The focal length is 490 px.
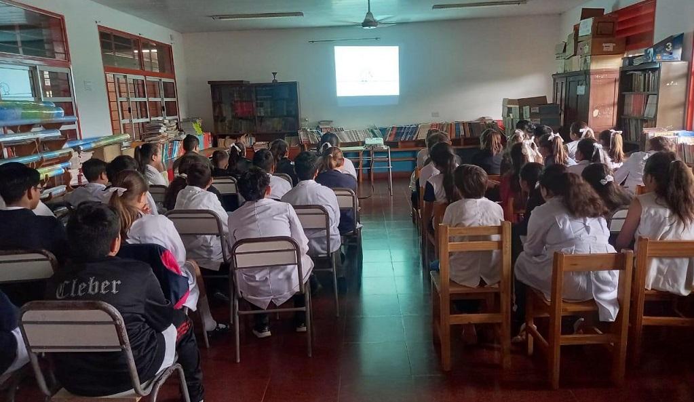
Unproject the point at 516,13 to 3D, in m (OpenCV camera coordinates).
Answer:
(3.03, -3.34, 8.67)

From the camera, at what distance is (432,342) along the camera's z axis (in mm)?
2928

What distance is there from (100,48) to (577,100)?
6.50 m

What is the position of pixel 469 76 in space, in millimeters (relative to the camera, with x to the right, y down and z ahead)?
(2353, -2392, 9305)

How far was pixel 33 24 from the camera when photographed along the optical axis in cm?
512

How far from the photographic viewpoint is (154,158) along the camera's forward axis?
4.71 meters

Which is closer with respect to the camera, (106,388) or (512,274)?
(106,388)

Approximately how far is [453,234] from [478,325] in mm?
796

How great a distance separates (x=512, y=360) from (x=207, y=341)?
5.90ft

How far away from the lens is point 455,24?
360 inches

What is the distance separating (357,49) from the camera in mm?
9297

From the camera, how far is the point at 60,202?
364 centimetres

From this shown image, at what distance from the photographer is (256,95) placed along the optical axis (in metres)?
9.32

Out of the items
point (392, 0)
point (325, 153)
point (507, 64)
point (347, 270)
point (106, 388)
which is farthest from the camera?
point (507, 64)

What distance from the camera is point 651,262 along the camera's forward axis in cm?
250

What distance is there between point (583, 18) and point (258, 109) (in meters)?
5.72

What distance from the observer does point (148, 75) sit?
309 inches

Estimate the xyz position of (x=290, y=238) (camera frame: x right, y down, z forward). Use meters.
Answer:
(-0.30, 0.20, 2.59)

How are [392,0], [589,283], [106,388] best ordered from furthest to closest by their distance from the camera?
1. [392,0]
2. [589,283]
3. [106,388]

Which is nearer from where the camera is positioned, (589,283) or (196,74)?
(589,283)

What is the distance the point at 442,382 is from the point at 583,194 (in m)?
1.20

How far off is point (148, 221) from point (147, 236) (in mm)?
81
